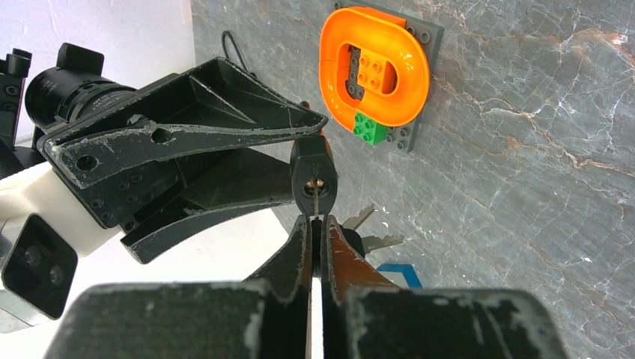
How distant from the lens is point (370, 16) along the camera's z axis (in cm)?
28.7

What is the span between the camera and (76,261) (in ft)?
0.577

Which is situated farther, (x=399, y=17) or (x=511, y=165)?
(x=399, y=17)

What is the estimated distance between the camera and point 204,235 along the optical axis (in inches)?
29.75

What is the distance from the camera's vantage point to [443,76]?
284mm

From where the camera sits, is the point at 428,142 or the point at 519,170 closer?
the point at 519,170

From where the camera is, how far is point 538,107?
0.768 feet

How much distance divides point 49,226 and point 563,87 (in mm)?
318

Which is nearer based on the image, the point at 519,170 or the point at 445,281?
the point at 519,170

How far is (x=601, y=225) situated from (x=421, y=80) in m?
0.172

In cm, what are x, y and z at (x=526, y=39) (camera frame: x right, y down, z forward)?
(14.1, -9.8, 22.3)

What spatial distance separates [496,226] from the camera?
0.305 meters

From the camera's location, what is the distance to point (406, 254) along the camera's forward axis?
434mm

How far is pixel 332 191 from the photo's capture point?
17.4cm

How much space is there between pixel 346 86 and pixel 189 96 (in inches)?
8.86

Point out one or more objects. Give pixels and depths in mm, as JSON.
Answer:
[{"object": "grey plate", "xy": [428, 38], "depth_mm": 270}]

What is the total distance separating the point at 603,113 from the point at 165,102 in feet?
0.872

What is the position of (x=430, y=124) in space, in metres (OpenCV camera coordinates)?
(0.105, -0.055, 0.317)
